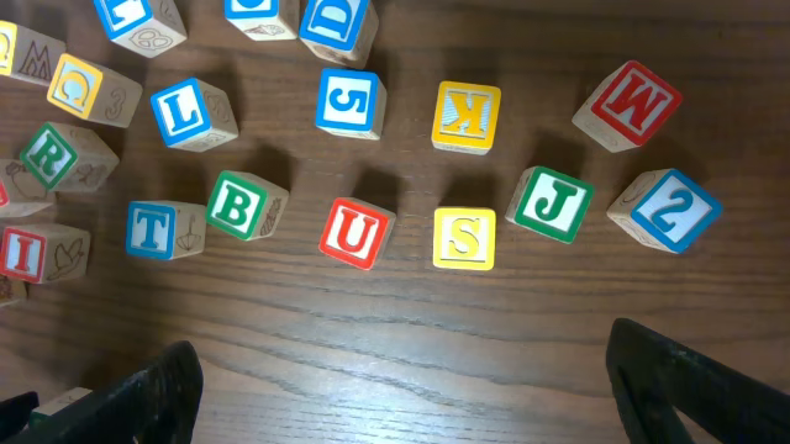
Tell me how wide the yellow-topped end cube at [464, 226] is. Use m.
~0.029 meters
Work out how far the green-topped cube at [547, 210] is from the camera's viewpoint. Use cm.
~19.1 centimeters
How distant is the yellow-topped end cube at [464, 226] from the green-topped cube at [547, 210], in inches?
~1.6 inches
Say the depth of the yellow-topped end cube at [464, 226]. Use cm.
~19.8 centimeters
